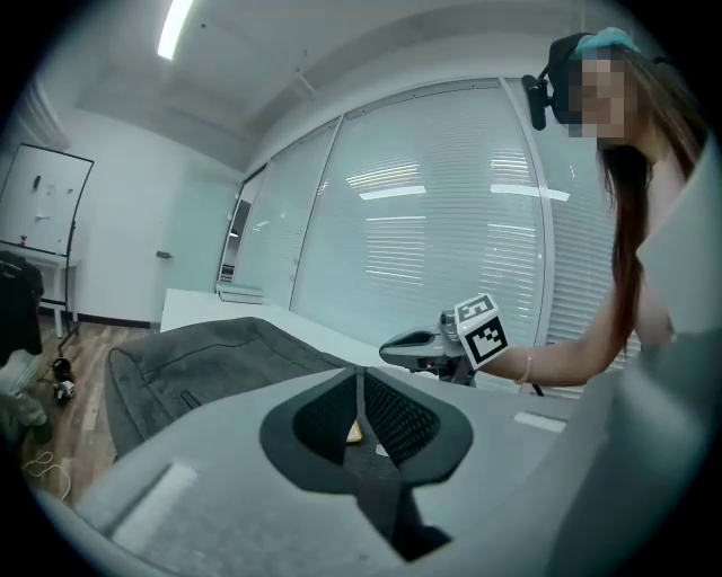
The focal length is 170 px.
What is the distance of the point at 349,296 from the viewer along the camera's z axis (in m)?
0.740

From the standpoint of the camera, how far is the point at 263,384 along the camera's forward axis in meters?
0.207

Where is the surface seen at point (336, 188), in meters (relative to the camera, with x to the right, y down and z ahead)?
(-0.141, -0.553, 0.891)

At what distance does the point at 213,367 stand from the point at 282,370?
0.375ft

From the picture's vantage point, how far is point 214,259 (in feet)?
6.643

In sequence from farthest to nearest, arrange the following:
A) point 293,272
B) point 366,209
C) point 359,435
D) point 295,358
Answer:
point 293,272
point 366,209
point 295,358
point 359,435

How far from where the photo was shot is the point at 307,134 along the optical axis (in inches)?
49.38

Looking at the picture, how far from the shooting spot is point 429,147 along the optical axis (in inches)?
24.58

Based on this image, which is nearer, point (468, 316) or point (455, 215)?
point (468, 316)

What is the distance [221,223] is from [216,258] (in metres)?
0.529

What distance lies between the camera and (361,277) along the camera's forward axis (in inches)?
28.28

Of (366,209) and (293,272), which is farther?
(293,272)

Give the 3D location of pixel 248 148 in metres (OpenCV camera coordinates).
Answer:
(-1.881, -2.296, 2.059)

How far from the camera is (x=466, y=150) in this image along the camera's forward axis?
1.746 feet

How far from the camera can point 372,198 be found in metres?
0.747

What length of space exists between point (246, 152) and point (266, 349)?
338.2 centimetres

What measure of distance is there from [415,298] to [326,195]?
782 mm

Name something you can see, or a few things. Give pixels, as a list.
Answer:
- bag (204, 362)
